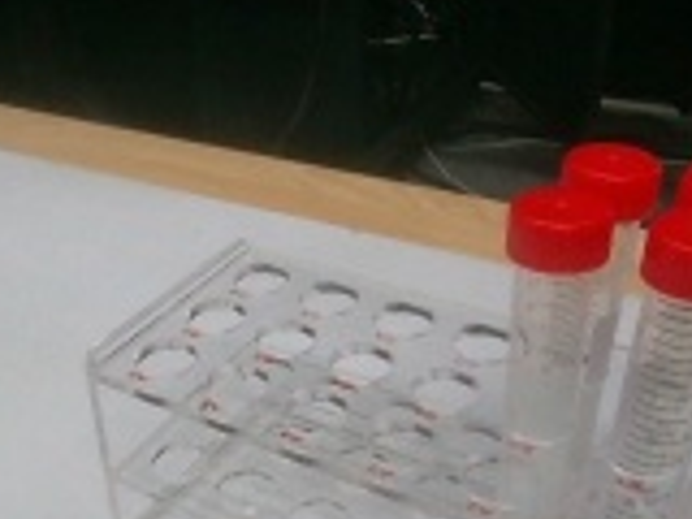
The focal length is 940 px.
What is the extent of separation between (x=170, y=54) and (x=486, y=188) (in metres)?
0.70

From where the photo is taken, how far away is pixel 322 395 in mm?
244

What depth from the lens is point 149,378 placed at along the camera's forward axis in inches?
9.81

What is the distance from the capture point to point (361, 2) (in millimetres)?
1633

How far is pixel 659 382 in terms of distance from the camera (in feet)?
0.69

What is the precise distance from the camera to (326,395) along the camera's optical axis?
0.24 meters

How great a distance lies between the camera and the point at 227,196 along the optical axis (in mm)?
552

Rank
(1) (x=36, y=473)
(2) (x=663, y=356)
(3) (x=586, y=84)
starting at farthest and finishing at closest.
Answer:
1. (3) (x=586, y=84)
2. (1) (x=36, y=473)
3. (2) (x=663, y=356)

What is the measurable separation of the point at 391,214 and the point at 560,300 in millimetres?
324

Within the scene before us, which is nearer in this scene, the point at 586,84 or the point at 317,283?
the point at 317,283

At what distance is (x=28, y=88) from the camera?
1.65 metres

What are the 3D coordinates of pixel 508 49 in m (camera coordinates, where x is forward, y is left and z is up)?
(2.090, -0.327, 0.432)

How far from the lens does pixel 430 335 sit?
26.5cm

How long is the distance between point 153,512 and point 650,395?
0.529 ft

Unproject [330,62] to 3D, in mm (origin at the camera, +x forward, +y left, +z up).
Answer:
(1644, 32, 329)

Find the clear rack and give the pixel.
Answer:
(374, 469)

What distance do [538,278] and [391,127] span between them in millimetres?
1755

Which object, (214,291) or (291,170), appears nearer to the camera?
(214,291)
